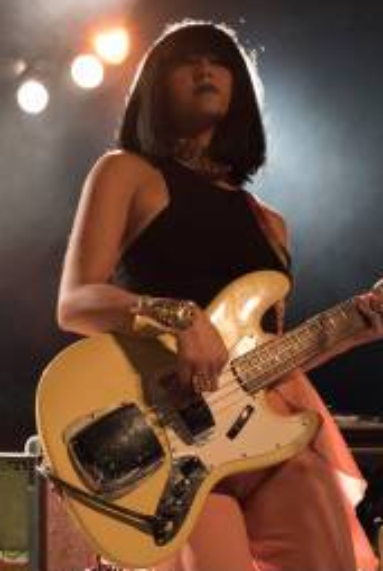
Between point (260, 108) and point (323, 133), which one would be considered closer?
point (260, 108)

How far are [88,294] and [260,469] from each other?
55 cm

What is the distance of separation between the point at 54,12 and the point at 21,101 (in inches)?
29.2

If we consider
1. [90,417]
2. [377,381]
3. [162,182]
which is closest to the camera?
[90,417]

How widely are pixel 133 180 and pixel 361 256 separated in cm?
504

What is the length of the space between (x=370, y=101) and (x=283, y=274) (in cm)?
522

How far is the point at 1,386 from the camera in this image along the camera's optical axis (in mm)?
7294

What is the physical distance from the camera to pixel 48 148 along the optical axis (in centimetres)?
782

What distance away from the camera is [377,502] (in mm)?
5691

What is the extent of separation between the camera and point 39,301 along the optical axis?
7.56m

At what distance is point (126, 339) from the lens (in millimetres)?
1885

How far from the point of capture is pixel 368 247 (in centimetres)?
687

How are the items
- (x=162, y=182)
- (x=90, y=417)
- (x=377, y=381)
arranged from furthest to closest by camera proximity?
(x=377, y=381) > (x=162, y=182) > (x=90, y=417)

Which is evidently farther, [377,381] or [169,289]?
[377,381]

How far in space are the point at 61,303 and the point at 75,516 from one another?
1.69 ft

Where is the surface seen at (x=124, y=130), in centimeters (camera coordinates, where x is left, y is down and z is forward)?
(17, -39, 233)

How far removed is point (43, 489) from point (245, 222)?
5.20 feet

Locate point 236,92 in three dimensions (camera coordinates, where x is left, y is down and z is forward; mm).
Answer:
(-120, -503, 2384)

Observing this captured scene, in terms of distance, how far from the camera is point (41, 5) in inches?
275

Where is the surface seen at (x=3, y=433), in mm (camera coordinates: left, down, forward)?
(1590, 1252, 7165)

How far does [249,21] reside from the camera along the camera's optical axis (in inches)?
296

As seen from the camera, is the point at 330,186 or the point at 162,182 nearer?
the point at 162,182

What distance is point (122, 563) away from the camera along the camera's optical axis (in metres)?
1.69
